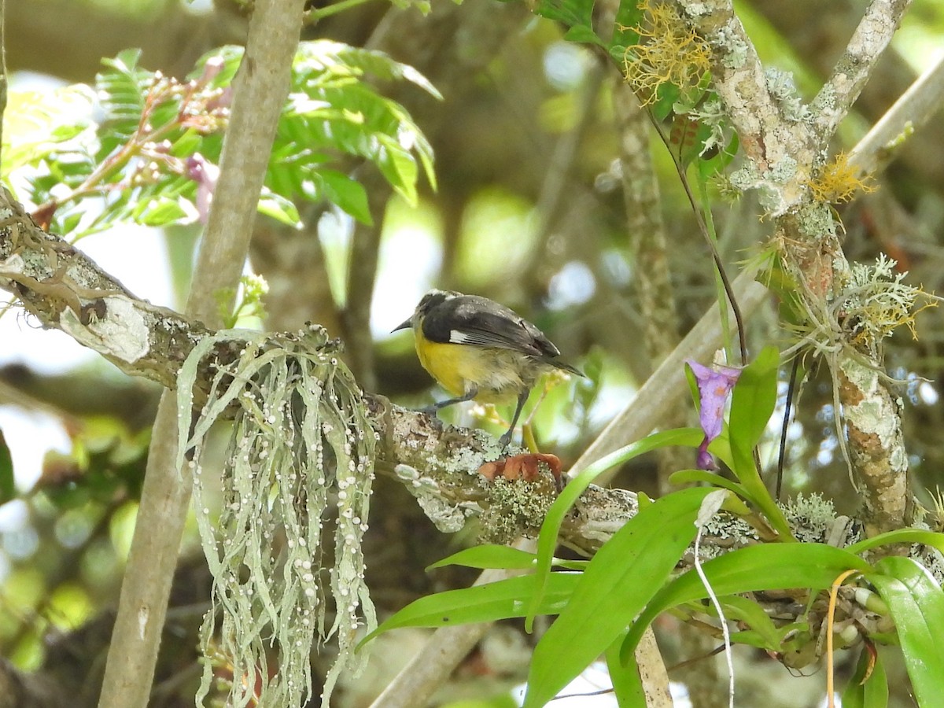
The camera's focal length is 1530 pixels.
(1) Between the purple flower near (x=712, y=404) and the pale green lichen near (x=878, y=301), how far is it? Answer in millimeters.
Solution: 105 millimeters
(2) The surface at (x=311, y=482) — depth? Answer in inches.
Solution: 32.0 inches
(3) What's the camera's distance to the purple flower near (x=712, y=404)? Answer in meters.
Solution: 0.792 meters
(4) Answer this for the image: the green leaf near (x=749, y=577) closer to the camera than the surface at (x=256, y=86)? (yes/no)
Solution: yes
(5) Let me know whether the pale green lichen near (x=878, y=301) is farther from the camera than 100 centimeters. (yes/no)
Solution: no
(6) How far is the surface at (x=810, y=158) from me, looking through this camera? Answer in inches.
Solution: 31.9 inches
